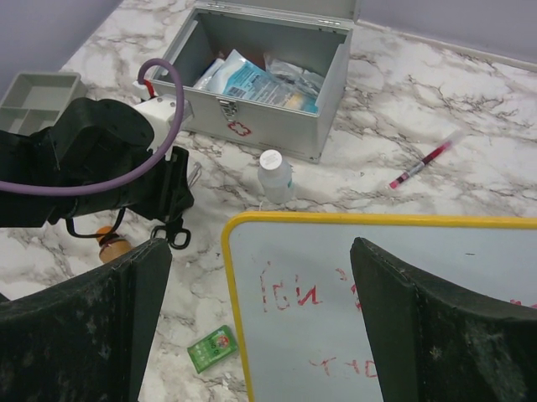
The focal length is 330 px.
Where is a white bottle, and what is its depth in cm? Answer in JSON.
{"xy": [274, 175], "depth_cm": 41.9}
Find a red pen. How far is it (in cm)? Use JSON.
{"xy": [456, 136], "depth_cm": 49.9}
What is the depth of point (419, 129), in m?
0.51
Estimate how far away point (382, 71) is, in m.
0.56
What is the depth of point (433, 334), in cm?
7.2
